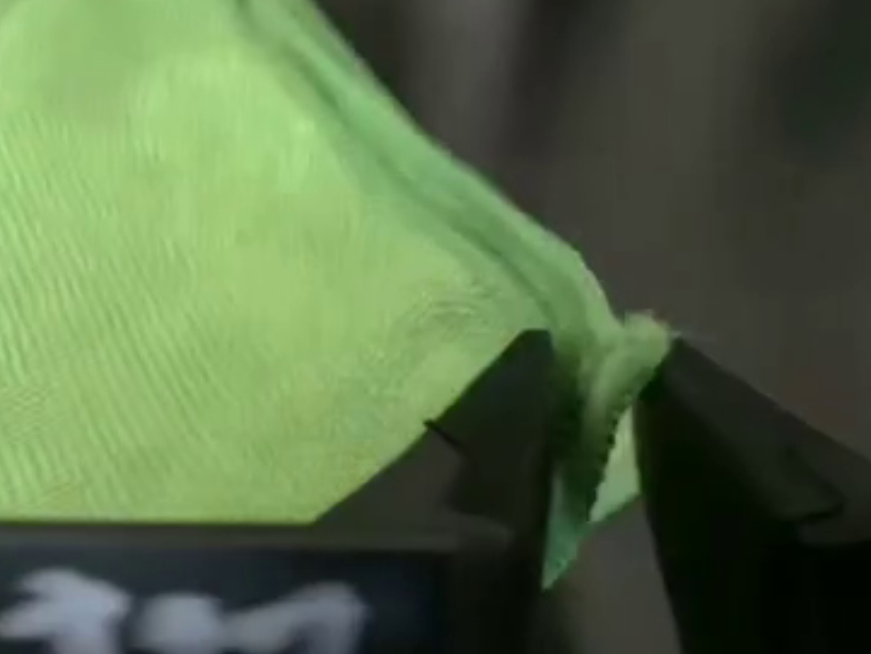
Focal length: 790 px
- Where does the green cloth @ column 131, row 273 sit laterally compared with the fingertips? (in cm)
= left by 9
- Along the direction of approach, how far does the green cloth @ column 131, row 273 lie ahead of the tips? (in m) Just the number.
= 0.05
